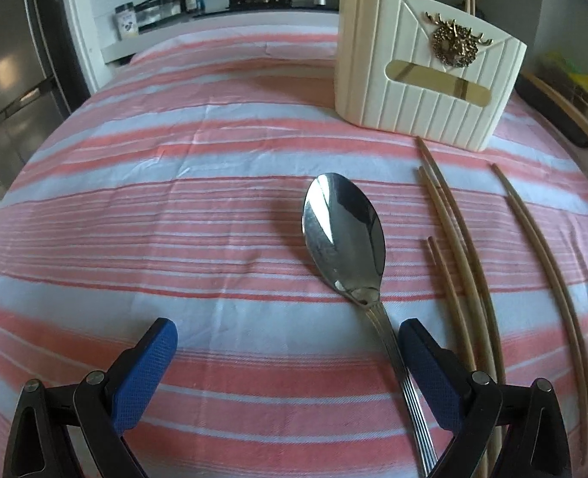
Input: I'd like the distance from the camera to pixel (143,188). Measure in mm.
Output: Roughly 162 mm.
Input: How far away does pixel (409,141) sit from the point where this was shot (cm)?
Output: Estimated at 20 cm.
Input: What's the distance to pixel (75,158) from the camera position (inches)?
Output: Maybe 7 in.
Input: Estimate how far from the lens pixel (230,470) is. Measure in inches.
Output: About 3 in from the camera.
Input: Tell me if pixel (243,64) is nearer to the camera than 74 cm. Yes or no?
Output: yes
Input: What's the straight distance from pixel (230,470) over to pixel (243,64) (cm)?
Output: That's roughly 41 cm.
